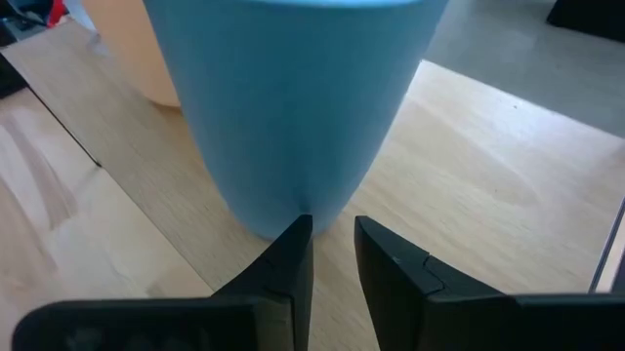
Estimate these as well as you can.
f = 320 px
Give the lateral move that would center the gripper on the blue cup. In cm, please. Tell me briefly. Best guess: 1.5 cm to the left.
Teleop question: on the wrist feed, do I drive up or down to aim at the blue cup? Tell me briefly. Direction: up.
